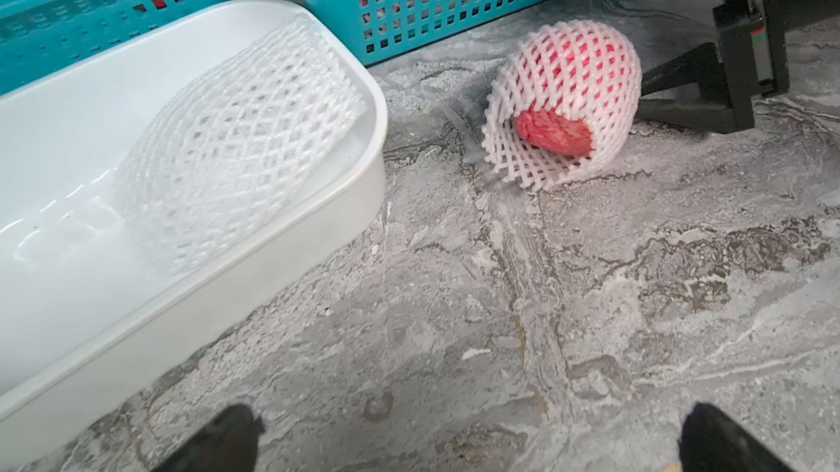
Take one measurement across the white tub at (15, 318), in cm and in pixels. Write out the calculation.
Real span ≈ 16.5 cm
Edges: (25, 87), (154, 378)
Span in pixels = √((154 - 25)² + (378 - 87)²) = 318 px
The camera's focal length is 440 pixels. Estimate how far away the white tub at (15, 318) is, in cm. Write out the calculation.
Depth = focal length · real span / span in pixels = 440 · 16.5 / 318 = 22.8 cm
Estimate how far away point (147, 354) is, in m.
0.187
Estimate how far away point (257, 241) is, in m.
0.183
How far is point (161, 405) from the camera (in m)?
0.209
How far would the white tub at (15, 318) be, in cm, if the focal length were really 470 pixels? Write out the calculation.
Depth = focal length · real span / span in pixels = 470 · 16.5 / 318 = 24.4 cm
